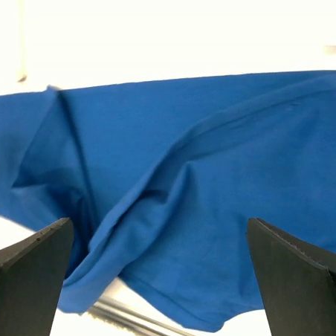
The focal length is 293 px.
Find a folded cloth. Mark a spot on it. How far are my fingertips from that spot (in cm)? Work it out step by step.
Where the fingertips would meet: at (157, 226), depth: about 14.9 cm
Folded cloth: at (256, 149), depth: about 30.1 cm
Ahead = object depth - fingertip depth = 30.1 - 14.9 = 15.2 cm
Right of the fingertips: about 9.9 cm
Down from the fingertips: about -5.6 cm
Distance = sqrt(ahead^2 + right^2 + down^2) = sqrt(15.2^2 + 9.9^2 + (-5.6)^2) = 19.0 cm
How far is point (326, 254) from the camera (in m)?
0.093
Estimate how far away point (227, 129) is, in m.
0.315
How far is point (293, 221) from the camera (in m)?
0.291
